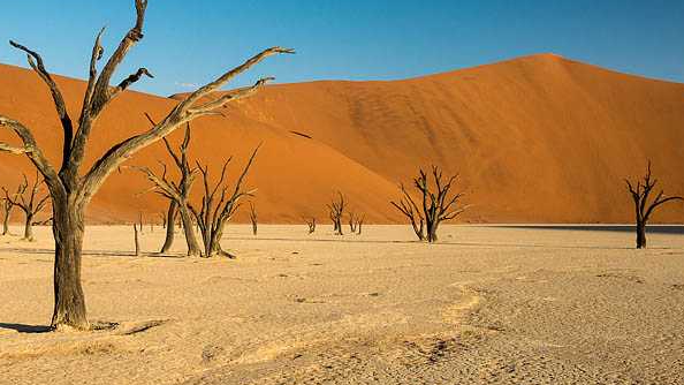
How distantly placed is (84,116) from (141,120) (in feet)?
215

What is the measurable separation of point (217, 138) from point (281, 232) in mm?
32486

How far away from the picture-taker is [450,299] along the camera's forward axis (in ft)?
27.5

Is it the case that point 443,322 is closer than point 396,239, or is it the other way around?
point 443,322

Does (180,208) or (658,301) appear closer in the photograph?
(658,301)

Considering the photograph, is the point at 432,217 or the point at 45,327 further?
the point at 432,217

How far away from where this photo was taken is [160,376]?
4649 millimetres

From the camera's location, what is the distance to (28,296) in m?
9.14

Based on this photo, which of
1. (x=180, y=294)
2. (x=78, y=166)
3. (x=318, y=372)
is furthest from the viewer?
(x=180, y=294)

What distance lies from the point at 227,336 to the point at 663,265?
10.7 meters

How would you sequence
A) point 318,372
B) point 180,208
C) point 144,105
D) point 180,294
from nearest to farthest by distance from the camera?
point 318,372, point 180,294, point 180,208, point 144,105

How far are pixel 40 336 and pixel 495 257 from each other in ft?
39.6

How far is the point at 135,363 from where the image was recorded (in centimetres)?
502

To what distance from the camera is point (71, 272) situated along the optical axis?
6.39m

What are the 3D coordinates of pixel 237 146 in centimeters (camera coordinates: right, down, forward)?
(-1052, -461, 6859)

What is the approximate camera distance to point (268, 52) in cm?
696

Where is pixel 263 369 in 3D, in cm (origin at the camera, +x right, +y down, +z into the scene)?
(-56, 126, 484)

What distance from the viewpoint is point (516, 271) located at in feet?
40.4

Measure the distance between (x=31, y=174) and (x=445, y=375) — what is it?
6612cm

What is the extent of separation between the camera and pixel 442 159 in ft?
257

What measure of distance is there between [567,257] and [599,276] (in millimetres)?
4918

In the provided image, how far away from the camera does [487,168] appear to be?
76.7m

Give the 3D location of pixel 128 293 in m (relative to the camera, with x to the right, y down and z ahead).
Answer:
(-2.95, 1.40, 9.47)
